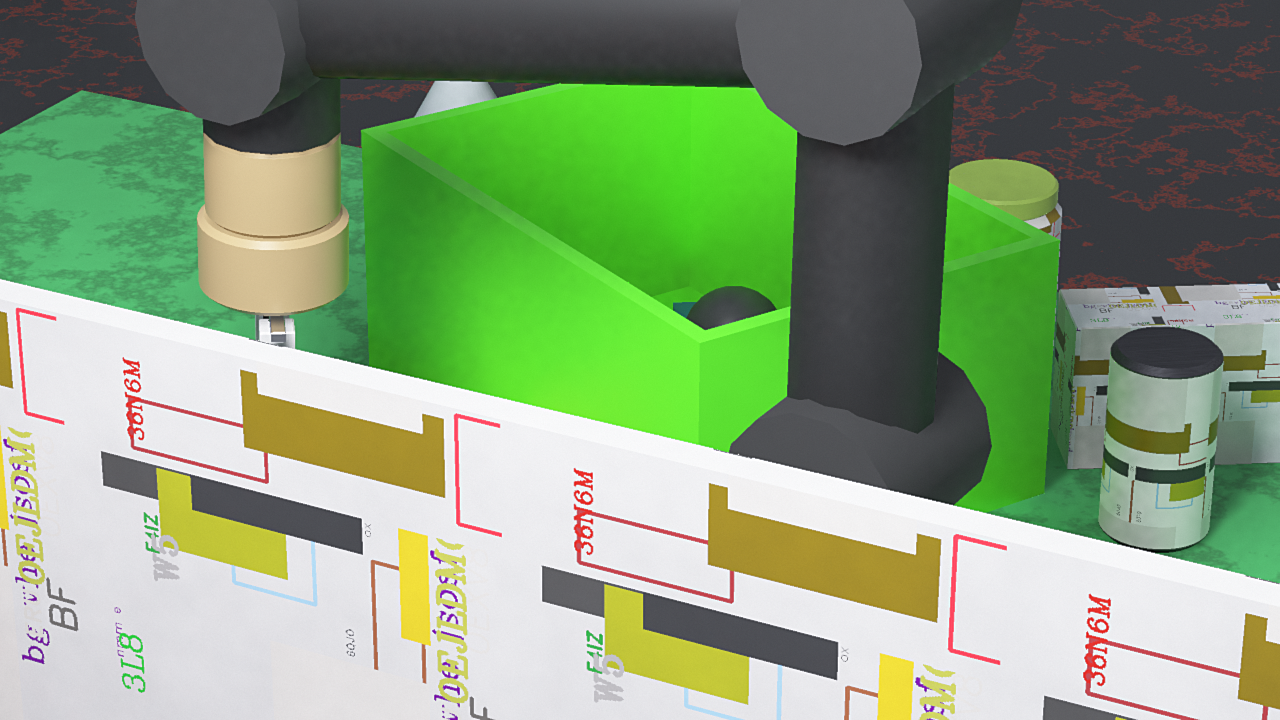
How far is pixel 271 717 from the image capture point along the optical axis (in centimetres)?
179.3

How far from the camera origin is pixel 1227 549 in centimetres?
203.7

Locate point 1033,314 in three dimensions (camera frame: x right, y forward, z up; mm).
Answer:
(235, 2038, 27)

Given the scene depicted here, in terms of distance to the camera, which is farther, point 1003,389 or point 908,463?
point 1003,389

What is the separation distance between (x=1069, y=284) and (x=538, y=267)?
6.380 feet

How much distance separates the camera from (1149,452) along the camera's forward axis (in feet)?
6.565

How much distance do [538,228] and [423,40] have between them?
0.316 metres

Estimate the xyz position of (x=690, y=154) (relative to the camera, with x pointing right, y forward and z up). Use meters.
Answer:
(0.034, 2.326, 0.140)

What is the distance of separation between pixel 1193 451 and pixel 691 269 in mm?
475

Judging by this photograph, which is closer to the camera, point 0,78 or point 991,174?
point 991,174

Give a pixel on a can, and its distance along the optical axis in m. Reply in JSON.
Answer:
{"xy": [1160, 438], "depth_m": 1.995}

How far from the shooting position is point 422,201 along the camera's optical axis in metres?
2.134

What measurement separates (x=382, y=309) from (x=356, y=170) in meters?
0.366

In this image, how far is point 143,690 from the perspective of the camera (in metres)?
1.829

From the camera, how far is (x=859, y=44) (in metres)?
1.585

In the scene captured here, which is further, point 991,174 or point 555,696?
point 991,174

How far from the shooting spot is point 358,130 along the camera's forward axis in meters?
4.311

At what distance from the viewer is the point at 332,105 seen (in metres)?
1.844
